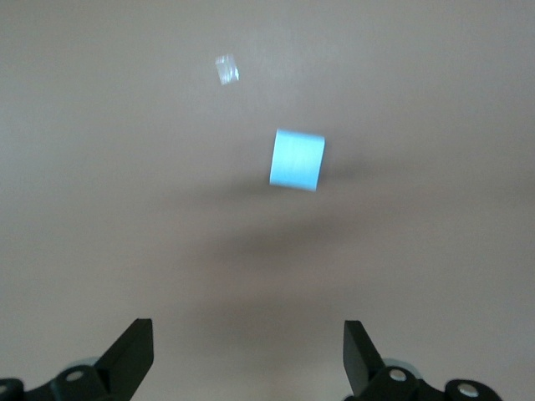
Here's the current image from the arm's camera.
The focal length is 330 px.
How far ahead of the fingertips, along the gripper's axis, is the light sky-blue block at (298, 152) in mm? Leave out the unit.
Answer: 261
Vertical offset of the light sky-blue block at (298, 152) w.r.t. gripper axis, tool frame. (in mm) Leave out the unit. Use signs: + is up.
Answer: 106
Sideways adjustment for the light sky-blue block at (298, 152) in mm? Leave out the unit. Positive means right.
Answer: 45
